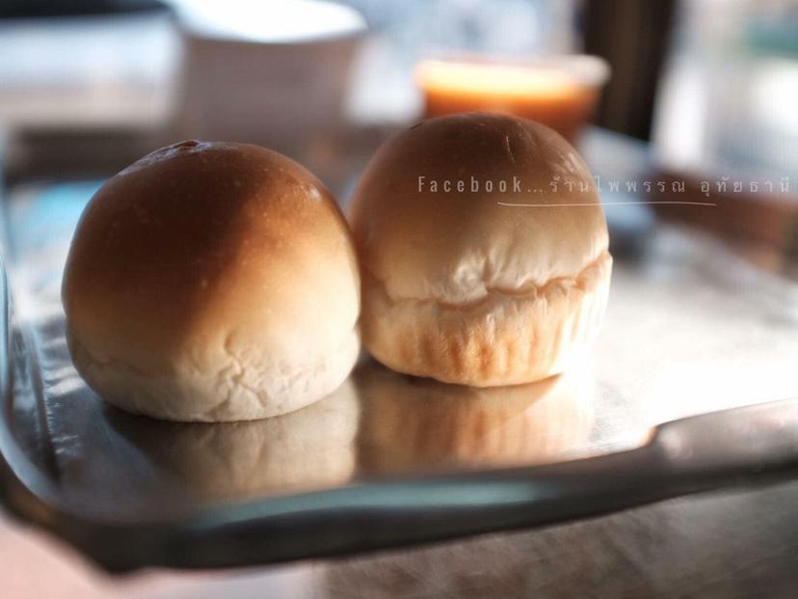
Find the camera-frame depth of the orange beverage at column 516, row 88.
Around 49.6cm

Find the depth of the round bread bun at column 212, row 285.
Around 28.7cm

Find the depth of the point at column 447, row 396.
Around 31.4cm

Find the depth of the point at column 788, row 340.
Around 36.0cm

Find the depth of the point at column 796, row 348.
Around 35.4cm

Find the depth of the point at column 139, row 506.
Around 26.0cm

